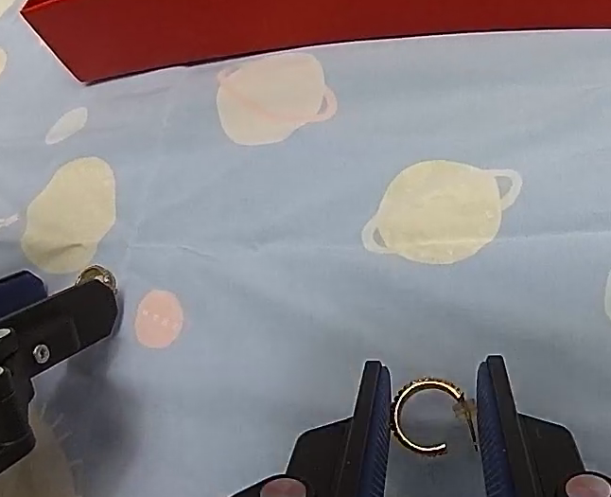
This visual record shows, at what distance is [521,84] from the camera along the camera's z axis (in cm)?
16.6

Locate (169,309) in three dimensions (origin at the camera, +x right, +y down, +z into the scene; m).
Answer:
(-0.043, 0.019, 0.181)

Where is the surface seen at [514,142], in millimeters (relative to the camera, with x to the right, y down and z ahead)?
(59, -31, 159)

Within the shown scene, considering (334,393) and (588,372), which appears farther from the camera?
(334,393)

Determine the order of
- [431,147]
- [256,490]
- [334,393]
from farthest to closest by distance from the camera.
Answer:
[431,147] → [334,393] → [256,490]

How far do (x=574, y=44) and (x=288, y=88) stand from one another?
9.8 cm

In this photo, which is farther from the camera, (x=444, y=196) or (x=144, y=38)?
(x=144, y=38)

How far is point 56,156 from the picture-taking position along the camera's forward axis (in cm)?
24.1

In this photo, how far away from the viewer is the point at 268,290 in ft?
0.558

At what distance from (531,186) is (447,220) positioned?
2.5 centimetres

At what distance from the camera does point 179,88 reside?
22.5 centimetres

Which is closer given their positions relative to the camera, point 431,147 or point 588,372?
point 588,372

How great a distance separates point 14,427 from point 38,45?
0.258 metres

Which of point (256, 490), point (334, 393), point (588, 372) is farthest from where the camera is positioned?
point (334, 393)

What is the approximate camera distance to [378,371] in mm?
116

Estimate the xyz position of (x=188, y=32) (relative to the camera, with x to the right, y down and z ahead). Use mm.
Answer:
(-47, -80, 211)

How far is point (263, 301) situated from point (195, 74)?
106 mm

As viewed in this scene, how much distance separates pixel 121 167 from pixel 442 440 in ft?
0.508

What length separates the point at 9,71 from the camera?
29.8cm

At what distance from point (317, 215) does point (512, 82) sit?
0.073 m

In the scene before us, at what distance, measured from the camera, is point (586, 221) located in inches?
5.55

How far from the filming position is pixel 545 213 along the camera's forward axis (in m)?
0.146

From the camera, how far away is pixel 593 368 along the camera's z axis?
4.93 inches
